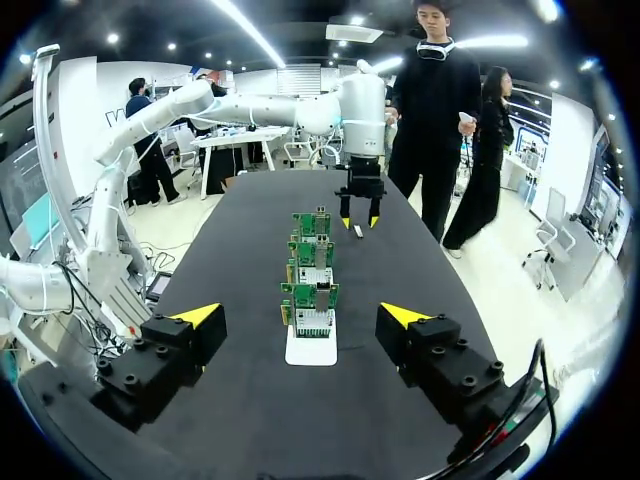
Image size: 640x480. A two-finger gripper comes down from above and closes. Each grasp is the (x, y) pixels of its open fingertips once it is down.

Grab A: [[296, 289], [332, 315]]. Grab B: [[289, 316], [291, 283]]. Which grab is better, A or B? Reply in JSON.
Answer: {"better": "B", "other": "slips"}

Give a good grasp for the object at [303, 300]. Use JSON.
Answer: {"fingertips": [[273, 301], [345, 297]]}

